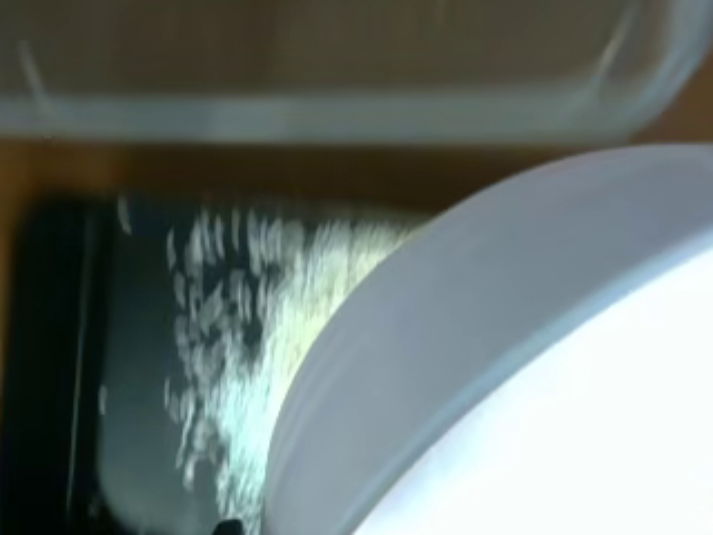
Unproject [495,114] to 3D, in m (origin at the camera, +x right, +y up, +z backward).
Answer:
(0.051, 0.056, -0.279)

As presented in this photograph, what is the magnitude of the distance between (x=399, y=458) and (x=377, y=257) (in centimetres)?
22.2

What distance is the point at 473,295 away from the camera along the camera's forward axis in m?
0.084

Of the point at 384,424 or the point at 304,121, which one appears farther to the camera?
the point at 304,121

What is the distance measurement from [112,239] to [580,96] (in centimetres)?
21.2

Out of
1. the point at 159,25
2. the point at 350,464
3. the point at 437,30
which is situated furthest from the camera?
the point at 159,25

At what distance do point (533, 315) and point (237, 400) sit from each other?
0.259 metres

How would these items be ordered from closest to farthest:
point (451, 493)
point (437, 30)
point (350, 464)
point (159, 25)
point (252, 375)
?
point (350, 464)
point (451, 493)
point (437, 30)
point (252, 375)
point (159, 25)

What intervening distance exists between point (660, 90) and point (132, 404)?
0.837ft

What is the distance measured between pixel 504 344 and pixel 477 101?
22.4 cm

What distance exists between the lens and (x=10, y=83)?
0.364 m

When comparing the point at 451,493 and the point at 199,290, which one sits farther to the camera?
the point at 199,290

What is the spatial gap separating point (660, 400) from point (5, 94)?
35.1 cm

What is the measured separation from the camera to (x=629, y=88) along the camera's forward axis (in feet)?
0.867

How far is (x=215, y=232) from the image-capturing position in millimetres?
318

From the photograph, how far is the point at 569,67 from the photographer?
0.271 m

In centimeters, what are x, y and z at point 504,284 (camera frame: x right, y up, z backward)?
(1.6, -0.2, -8.1)

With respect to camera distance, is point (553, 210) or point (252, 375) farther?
point (252, 375)

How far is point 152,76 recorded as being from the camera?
1.094 ft

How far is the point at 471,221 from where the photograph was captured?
0.340 feet

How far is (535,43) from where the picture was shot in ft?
0.902

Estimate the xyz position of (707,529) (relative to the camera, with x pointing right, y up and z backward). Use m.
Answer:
(0.066, -0.050, -0.142)

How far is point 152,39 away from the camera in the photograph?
0.334m
